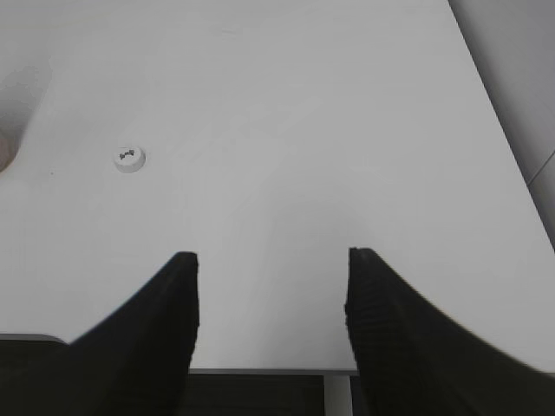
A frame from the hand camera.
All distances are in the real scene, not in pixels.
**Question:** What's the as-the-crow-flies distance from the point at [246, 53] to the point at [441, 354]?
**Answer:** Close to 21.8 inches.

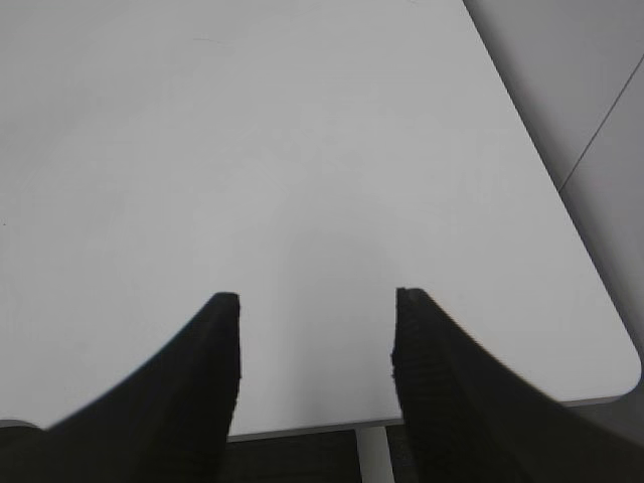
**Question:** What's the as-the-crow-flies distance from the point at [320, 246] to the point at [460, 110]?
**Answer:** Close to 9.0 inches.

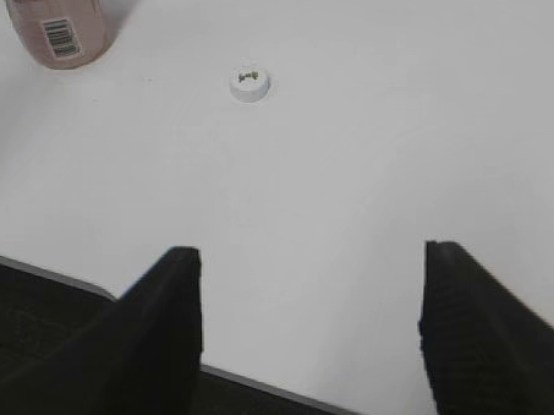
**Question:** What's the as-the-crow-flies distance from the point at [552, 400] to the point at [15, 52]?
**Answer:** Close to 20.5 inches.

